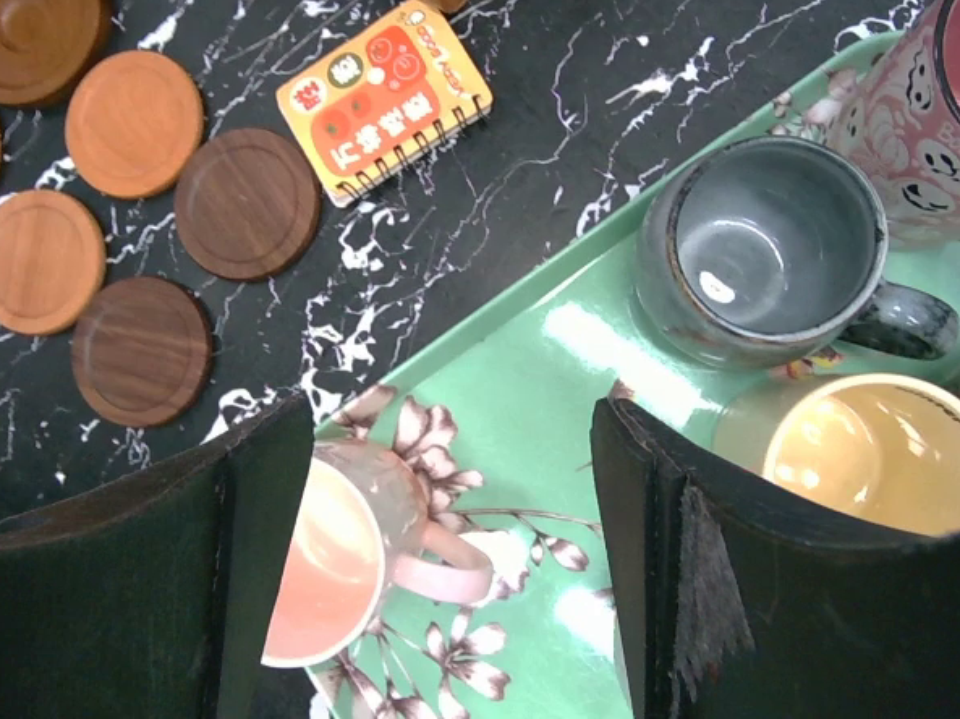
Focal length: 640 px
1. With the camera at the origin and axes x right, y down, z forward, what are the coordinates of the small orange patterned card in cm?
(-4.7, -13.6, 34.9)
